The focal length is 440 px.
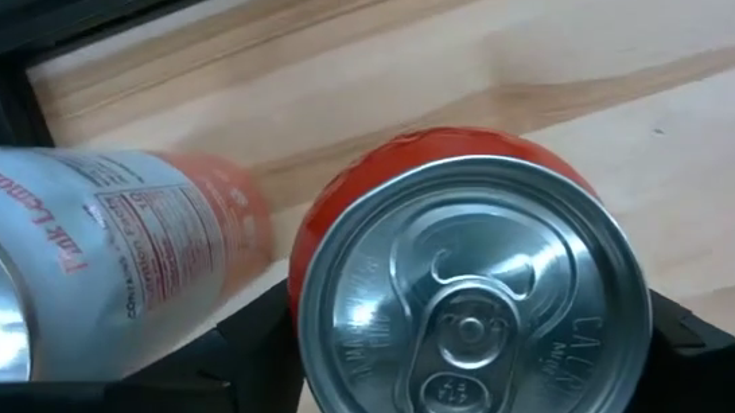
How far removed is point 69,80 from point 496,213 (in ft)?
0.657

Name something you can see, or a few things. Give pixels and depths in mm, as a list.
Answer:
- orange can [473,295]: 72 mm
- paler can [97,256]: 90 mm

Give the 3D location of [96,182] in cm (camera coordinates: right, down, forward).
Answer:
(-6.1, -0.5, 10.0)

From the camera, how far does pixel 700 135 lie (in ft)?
0.566

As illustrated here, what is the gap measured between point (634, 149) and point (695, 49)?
0.045 m

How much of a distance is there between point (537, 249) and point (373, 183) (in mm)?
30

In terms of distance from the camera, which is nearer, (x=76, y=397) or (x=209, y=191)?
(x=76, y=397)

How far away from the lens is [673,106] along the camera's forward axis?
0.172 meters

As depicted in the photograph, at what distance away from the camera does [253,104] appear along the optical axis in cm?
18.7

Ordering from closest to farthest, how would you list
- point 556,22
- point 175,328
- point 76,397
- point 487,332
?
point 76,397 < point 487,332 < point 175,328 < point 556,22

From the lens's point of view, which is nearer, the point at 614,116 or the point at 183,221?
the point at 183,221

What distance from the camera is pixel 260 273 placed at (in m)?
0.188

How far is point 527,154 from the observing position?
73 mm

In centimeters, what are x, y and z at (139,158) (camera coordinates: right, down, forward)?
(-6.5, -1.4, 12.7)

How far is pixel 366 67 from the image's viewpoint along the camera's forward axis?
18.1cm

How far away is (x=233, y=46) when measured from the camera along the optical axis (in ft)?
0.606

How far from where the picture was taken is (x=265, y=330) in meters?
0.073

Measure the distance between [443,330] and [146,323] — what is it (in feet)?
0.234
